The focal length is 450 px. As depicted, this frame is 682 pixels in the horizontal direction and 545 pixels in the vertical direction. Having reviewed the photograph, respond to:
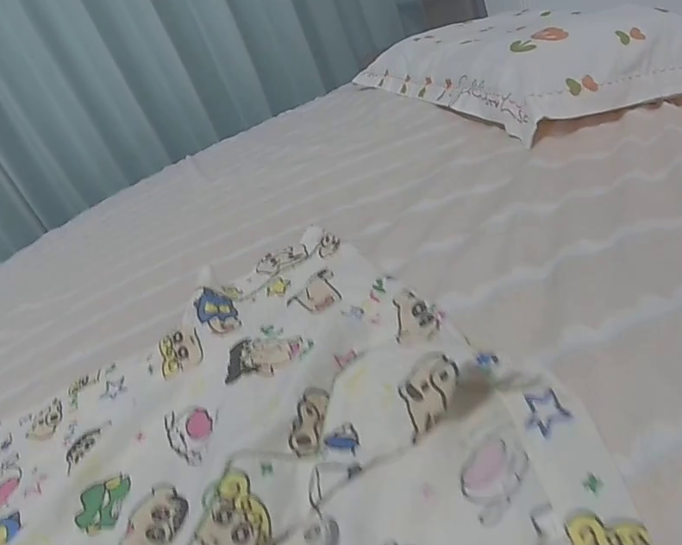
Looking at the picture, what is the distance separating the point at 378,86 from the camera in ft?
3.339

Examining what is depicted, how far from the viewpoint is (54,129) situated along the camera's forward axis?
141.6cm

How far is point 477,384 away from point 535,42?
51.5cm

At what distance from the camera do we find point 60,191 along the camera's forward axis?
4.916 ft

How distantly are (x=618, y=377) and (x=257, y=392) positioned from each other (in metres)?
0.211

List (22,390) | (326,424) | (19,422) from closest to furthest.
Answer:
(326,424) → (19,422) → (22,390)

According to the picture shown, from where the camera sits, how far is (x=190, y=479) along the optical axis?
235mm

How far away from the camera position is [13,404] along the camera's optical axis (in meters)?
0.411

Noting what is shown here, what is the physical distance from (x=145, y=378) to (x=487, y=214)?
32.2 centimetres

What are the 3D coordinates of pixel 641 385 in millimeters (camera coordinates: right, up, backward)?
(154, -48, -198)

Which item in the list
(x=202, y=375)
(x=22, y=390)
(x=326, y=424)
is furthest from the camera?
(x=22, y=390)

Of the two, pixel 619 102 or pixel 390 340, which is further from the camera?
pixel 619 102

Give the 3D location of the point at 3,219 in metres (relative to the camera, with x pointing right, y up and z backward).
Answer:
(-1.255, 0.276, -1.471)

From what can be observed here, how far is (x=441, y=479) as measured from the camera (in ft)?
0.630

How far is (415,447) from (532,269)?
163mm

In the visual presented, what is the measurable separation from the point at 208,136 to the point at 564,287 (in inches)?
58.97

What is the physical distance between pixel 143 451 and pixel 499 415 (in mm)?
232

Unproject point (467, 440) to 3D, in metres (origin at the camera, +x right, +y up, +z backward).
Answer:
(0.065, -0.081, -0.208)

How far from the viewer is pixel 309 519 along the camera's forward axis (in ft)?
0.635

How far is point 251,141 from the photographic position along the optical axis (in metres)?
1.066

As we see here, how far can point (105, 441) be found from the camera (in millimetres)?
290

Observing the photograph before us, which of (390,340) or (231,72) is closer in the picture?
(390,340)

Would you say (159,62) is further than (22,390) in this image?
Yes
